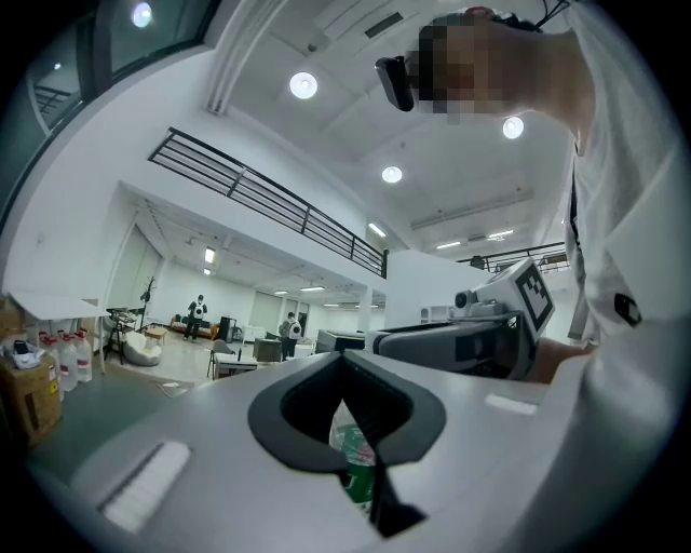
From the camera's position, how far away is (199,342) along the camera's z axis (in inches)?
173.24

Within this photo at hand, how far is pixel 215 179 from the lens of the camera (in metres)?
2.10

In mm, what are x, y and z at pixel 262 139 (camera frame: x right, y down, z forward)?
(-1714, -2955, 2852)

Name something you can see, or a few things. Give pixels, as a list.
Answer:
- green label (357, 459)

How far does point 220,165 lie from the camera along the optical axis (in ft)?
7.15

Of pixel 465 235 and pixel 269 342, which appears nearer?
pixel 269 342

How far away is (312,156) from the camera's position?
3601 mm

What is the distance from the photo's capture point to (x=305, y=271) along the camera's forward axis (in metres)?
4.23

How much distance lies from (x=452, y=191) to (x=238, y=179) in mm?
6439

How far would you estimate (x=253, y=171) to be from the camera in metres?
2.58

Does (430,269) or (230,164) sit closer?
(230,164)

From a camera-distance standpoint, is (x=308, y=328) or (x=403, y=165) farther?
(x=308, y=328)

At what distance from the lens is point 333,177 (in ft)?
13.60

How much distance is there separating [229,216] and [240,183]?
78.7cm

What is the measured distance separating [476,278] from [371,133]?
15.265 ft

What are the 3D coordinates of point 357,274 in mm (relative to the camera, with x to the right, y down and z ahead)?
(474, 86, 4175)

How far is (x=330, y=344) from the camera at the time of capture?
366 mm

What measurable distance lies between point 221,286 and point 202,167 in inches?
193.90
